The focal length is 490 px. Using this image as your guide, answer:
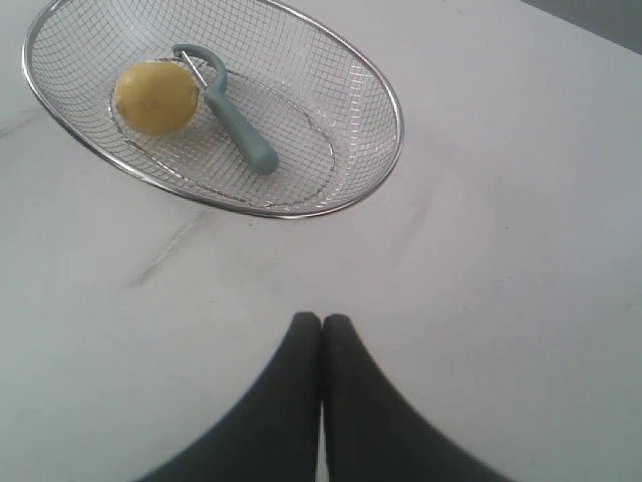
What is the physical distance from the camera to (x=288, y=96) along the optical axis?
492mm

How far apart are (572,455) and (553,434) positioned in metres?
0.018

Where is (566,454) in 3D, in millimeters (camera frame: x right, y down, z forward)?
(177, 167, 359)

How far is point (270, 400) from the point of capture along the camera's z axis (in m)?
0.080

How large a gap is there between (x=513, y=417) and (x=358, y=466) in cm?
35.2

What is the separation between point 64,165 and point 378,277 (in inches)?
10.94

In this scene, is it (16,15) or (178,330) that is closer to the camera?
(178,330)

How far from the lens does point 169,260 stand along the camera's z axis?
0.387 meters

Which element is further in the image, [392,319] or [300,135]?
[300,135]

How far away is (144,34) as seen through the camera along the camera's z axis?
482 mm

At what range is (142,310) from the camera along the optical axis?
0.364 metres

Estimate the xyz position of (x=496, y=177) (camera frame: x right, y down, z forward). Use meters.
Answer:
(0.171, -0.043, 0.483)

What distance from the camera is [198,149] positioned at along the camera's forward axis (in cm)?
44.5

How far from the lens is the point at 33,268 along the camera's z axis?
14.45 inches

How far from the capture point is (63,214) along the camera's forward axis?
0.393 meters

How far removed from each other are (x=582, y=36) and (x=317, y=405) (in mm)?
674

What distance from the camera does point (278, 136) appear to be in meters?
0.469

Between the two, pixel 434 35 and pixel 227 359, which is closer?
pixel 227 359

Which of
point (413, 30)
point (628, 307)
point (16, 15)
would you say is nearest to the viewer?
point (628, 307)

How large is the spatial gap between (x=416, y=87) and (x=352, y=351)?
0.475m

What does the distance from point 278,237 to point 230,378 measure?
0.119 m

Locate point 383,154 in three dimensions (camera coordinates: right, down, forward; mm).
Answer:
(53, -56, 413)

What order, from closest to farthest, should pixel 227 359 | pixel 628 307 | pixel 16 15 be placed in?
pixel 227 359
pixel 628 307
pixel 16 15
